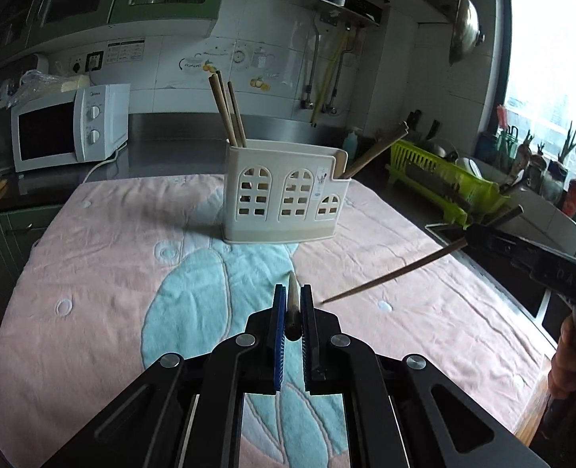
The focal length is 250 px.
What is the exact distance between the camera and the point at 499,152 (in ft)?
2.294

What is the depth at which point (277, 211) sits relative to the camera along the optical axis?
355 millimetres

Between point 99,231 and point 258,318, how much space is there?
0.367 meters

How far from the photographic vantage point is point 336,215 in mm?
406

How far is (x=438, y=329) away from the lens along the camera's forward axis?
0.886 feet

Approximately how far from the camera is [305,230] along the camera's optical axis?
1.282ft

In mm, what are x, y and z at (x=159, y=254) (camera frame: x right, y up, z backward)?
(-176, -29, -305)

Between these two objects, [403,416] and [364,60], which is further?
[364,60]

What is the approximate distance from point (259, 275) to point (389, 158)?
3.146ft

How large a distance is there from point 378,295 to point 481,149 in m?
0.958

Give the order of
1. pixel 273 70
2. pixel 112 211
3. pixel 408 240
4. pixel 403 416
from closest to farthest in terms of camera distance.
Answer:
pixel 403 416, pixel 112 211, pixel 408 240, pixel 273 70

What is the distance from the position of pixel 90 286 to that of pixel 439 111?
135.4 centimetres

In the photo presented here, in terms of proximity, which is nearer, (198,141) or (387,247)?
(387,247)

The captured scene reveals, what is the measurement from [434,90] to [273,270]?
120.2 centimetres

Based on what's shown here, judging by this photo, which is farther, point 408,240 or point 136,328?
point 408,240

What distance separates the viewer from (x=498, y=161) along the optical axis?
71.3cm

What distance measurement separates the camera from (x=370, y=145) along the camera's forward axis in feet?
3.702

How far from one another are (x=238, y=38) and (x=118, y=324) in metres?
1.120

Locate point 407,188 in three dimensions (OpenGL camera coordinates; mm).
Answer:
(455, 174, -846)

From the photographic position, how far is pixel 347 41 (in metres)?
0.937

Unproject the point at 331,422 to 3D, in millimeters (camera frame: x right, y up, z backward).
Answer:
(36, -164, -165)

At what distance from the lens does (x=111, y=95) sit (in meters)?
0.513

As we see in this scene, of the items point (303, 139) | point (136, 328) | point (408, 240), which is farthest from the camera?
point (303, 139)
